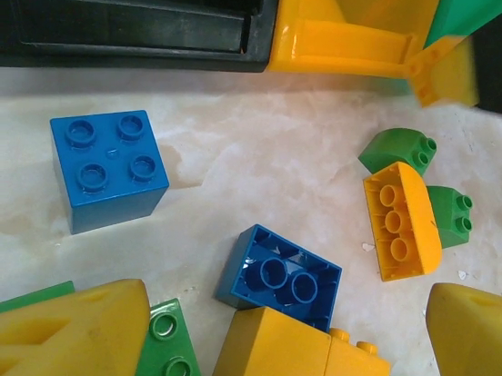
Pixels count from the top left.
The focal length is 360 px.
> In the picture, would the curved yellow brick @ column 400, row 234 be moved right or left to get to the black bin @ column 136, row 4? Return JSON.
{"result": "left"}
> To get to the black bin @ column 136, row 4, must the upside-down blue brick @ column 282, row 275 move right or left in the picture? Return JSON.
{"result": "left"}
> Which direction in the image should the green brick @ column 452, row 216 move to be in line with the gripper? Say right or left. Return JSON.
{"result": "left"}
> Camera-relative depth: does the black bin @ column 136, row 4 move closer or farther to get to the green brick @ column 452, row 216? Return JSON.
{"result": "farther"}
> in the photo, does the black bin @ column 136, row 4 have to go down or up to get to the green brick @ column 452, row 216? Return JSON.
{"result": "down"}
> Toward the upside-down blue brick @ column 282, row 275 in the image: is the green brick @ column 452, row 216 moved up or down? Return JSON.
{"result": "down"}
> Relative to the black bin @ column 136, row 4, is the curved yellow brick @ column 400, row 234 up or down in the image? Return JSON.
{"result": "down"}
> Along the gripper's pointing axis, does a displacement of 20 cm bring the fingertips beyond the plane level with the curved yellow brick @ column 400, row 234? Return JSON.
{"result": true}
